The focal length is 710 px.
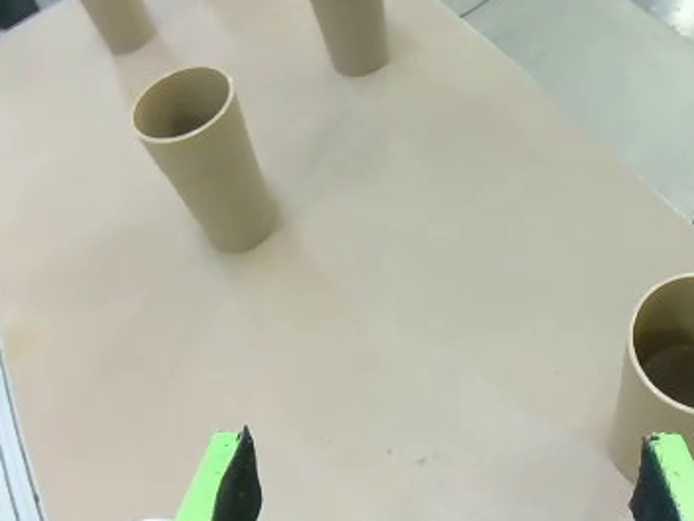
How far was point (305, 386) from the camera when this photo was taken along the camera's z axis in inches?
22.01

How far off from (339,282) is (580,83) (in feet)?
5.17

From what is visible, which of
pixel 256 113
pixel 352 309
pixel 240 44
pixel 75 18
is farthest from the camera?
pixel 75 18

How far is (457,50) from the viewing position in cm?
75.3

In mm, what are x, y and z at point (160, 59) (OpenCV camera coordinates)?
(-241, -254, 860)

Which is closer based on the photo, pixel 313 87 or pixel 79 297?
pixel 79 297

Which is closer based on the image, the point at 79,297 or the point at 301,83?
the point at 79,297

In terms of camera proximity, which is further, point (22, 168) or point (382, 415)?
point (22, 168)

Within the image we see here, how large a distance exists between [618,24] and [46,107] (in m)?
1.82

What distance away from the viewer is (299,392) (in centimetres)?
55.7

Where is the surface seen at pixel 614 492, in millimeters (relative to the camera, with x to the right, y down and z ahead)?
(187, 165, 459)

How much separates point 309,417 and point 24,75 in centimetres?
69.2

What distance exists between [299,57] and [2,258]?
0.41 m

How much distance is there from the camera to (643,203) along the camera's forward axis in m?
0.59

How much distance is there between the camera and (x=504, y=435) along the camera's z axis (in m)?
0.50

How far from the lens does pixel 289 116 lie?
742 millimetres

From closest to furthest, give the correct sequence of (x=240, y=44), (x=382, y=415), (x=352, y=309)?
1. (x=382, y=415)
2. (x=352, y=309)
3. (x=240, y=44)

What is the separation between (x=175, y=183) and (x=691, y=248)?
43.7 cm

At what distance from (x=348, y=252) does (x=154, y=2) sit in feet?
1.84

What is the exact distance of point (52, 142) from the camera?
811mm

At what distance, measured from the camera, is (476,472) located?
0.49 meters

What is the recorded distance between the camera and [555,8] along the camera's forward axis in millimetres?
2150

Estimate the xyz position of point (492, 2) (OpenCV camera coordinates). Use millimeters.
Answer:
(477, -861, 2222)
